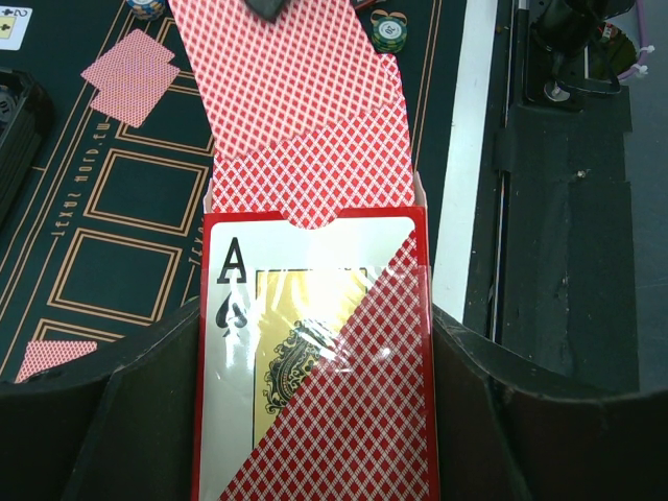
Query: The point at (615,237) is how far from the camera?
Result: around 42.5 cm
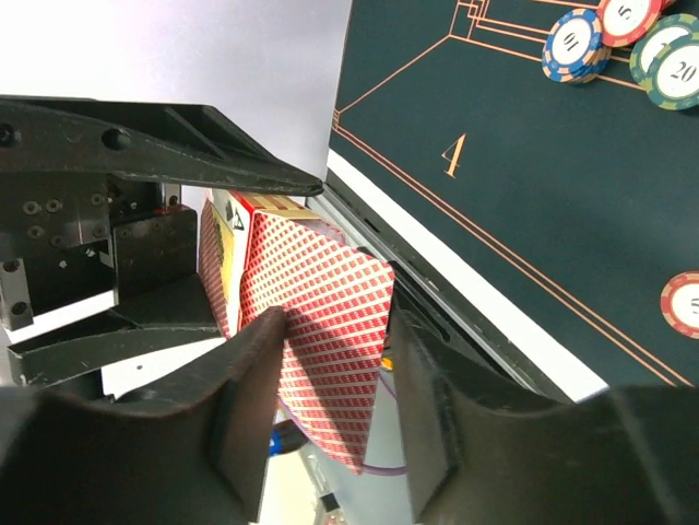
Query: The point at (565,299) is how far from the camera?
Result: around 34.1 cm
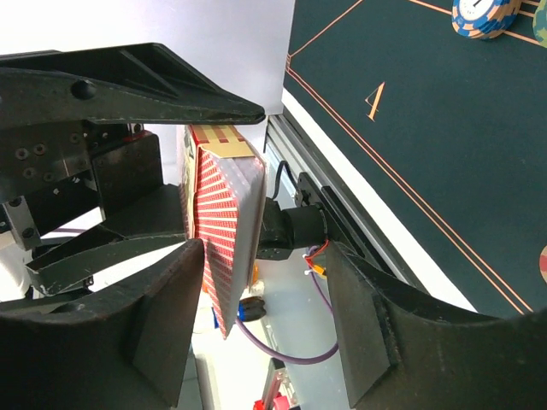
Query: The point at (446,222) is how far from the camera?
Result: around 30.1 cm
